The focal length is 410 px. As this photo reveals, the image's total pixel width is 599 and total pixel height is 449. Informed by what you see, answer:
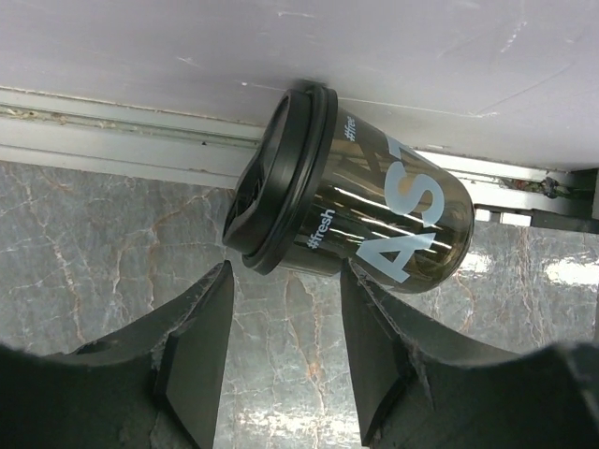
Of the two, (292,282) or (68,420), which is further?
(292,282)

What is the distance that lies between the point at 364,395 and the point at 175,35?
132 mm

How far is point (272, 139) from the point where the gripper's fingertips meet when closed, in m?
0.060

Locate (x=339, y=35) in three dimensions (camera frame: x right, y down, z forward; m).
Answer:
(0.013, -0.060, 0.128)

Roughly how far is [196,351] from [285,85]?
13.4cm

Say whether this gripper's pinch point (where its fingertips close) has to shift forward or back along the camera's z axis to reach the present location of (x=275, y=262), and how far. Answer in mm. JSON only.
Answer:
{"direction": "forward", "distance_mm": 20}

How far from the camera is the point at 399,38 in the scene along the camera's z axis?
0.125m

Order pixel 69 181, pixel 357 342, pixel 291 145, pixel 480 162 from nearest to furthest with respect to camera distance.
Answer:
pixel 357 342 → pixel 291 145 → pixel 69 181 → pixel 480 162

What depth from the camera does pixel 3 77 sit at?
8.83 inches

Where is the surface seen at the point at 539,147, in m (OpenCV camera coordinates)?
(0.143, -0.046, 0.242)

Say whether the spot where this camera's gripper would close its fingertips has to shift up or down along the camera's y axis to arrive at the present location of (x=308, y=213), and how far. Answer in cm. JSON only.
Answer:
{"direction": "up", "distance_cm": 2.2}

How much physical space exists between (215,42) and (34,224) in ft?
0.518

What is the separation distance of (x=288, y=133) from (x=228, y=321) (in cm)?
7.4

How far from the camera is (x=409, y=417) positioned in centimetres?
6.4

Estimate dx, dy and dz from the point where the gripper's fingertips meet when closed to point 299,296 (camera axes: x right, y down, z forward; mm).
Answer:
(4, 25, 90)

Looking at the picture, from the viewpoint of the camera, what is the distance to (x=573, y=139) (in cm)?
21.8

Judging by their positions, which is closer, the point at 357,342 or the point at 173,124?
the point at 357,342

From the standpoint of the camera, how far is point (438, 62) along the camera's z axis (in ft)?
0.460

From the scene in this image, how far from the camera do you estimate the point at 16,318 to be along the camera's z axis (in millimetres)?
224

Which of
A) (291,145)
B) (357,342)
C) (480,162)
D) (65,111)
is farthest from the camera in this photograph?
(480,162)

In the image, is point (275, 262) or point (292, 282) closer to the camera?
point (275, 262)

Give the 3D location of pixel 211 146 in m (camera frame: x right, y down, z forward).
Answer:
(-0.059, -0.052, 0.271)

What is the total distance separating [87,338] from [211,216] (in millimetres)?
100

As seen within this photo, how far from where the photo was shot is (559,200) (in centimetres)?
30.2

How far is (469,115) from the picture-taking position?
0.647 feet

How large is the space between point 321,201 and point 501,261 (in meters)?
0.150

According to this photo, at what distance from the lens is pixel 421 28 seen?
118 millimetres
